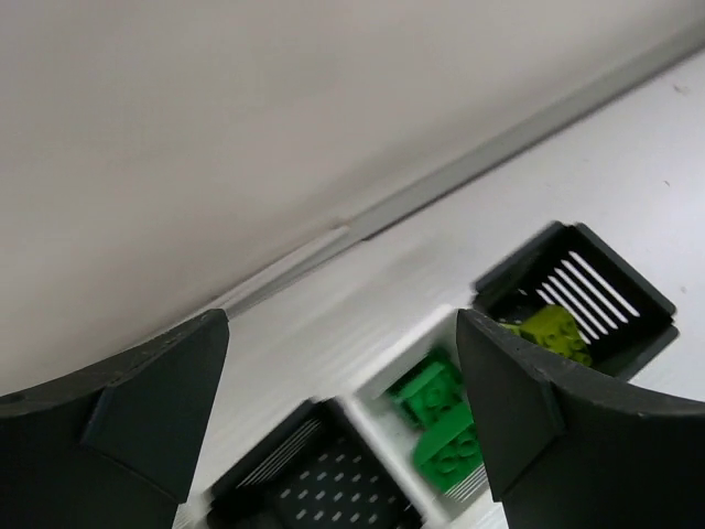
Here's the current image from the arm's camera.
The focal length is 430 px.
From the fingertips, the distance to the green lego near (446, 454) comes to 0.159 m.
The gap between the jaw tips and the black container near (566, 267) is about 0.188 m.
